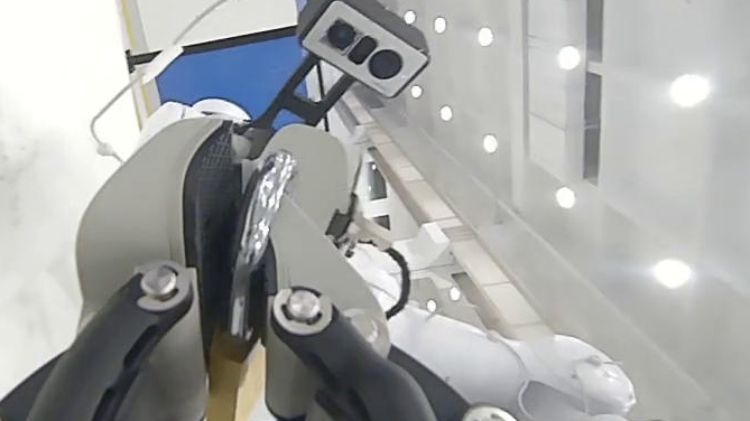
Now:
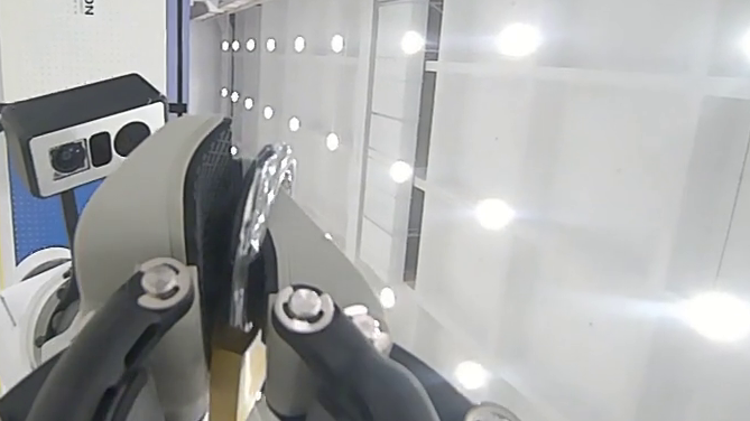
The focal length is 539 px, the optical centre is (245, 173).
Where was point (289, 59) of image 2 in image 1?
out of view
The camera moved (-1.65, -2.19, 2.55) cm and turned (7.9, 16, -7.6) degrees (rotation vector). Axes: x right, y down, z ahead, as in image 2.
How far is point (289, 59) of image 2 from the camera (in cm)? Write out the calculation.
Same point in image 1: out of view, so can't triangulate
Estimated depth ~ 696.3 cm
